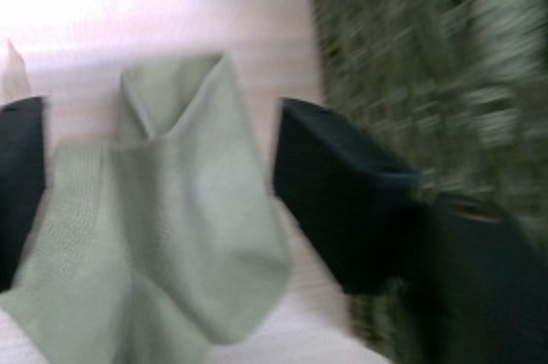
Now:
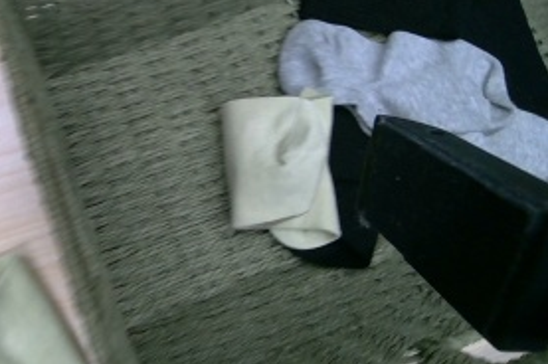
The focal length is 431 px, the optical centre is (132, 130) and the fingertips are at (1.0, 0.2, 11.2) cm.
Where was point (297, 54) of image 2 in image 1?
out of view
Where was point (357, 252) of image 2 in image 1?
out of view
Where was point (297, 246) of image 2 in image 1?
out of view
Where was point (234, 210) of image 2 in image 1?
out of view
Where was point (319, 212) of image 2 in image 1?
out of view
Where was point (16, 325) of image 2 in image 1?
[216, 163]
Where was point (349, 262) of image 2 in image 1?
out of view
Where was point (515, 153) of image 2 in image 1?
out of view
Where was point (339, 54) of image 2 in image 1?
out of view
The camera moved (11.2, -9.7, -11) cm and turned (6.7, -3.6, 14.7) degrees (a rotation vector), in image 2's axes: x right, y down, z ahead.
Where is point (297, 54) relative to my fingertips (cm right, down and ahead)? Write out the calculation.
Match in image 1: out of view, so can't triangulate
Estimated depth ≈ 28.4 cm
Right of the camera = (x - centre x) × depth / focal length = (297 - 132) × 28.4 / 431 = 10.9 cm
Down from the camera = (y - centre y) × depth / focal length = (54 - 130) × 28.4 / 431 = -5.0 cm
Offset = (right, down, depth) - fingertips = (10.9, -5.0, 28.4) - (1.0, 0.2, 11.2) = (9.9, -5.2, 17.2) cm
Between the fingers? no
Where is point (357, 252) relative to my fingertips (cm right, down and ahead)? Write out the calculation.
Match in image 1: out of view, so can't triangulate
Estimated depth ≈ 25.5 cm
Right of the camera = (x - centre x) × depth / focal length = (357 - 132) × 25.5 / 431 = 13.3 cm
Down from the camera = (y - centre y) × depth / focal length = (252 - 130) × 25.5 / 431 = 7.2 cm
Offset = (right, down, depth) - fingertips = (13.3, 7.2, 25.5) - (1.0, 0.2, 11.2) = (12.3, 7.0, 14.3) cm
Between the fingers? no
